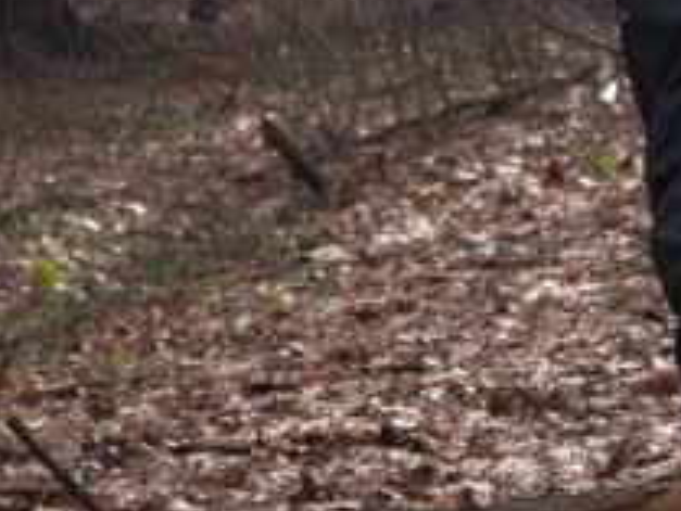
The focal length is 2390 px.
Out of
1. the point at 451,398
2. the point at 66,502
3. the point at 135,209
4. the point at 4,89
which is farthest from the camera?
the point at 4,89

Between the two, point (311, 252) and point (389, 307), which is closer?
point (389, 307)

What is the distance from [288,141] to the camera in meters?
12.4

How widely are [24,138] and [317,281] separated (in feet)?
21.1

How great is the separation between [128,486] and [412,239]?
188 inches

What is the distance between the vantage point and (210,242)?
1170 centimetres

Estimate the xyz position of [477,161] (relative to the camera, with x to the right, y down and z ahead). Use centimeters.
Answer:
(69, -47, 1205)

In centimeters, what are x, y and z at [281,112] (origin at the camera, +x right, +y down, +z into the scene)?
(-38, -92, 1537)

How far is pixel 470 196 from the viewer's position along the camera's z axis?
11164mm

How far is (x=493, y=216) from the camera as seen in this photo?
34.4ft

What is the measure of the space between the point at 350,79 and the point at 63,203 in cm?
286

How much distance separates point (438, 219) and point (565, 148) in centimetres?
140

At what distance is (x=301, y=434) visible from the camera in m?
6.12

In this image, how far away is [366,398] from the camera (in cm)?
674

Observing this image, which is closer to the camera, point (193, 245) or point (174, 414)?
point (174, 414)

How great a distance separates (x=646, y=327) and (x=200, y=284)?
10.1ft

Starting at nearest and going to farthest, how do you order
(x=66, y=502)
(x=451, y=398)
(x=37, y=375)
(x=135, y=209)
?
(x=66, y=502)
(x=451, y=398)
(x=37, y=375)
(x=135, y=209)

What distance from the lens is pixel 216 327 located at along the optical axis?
29.3 ft

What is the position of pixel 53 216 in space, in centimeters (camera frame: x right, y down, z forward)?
(-152, -21, 1271)

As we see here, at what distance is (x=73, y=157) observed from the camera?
589 inches

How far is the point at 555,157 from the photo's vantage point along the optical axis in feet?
38.2

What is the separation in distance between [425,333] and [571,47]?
745 cm

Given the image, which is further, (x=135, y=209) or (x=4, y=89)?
(x=4, y=89)
